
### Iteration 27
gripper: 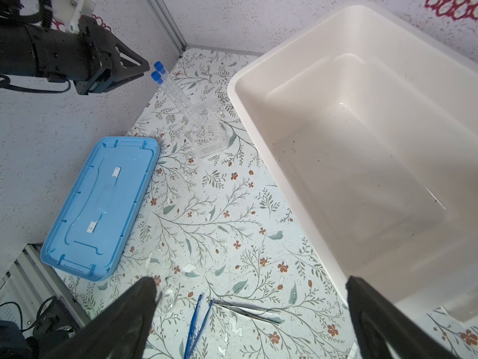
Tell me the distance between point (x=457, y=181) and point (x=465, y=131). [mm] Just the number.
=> 74

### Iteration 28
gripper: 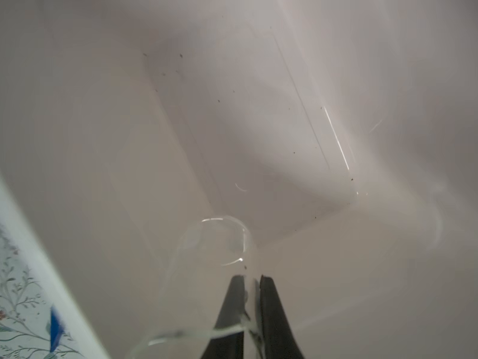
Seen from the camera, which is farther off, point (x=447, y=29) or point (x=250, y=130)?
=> point (x=250, y=130)
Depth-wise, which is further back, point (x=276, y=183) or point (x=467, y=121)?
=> point (x=276, y=183)
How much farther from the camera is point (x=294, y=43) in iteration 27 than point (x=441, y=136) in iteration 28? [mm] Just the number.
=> 174
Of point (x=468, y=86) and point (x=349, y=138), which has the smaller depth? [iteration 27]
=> point (x=468, y=86)
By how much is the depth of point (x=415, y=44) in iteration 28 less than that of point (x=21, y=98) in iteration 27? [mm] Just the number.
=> 387
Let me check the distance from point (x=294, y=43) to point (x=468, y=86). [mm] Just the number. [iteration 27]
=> 210
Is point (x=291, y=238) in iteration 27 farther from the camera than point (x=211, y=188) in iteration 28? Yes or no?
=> yes
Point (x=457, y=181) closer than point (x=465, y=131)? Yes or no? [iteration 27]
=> no
